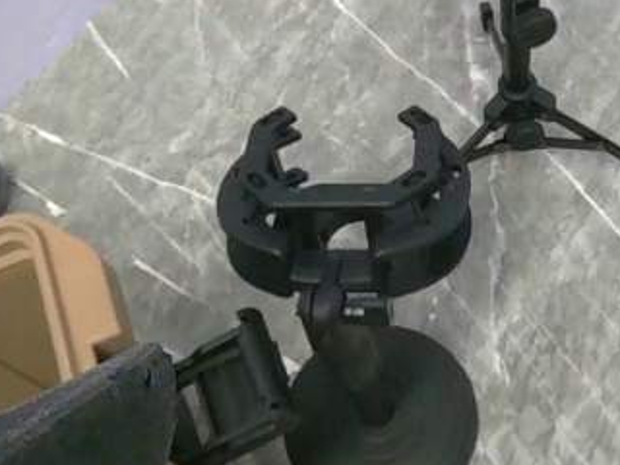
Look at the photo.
Query: I'd like the distance from the camera to pixel <72, 371>.
(A) 57.6 cm (B) 33.3 cm (C) 99.4 cm
Result: B
Query: i need the depth for pixel <59, 186>
(A) 59.4 cm (B) 109.1 cm (C) 200.2 cm
Result: A
Query: What is the depth value of pixel <223, 382>?
(A) 35.9 cm (B) 78.9 cm
Result: A
Query: How far into the scene is pixel <82, 148>, counting from the camera?
(A) 34.9 cm (B) 60.5 cm
Result: B
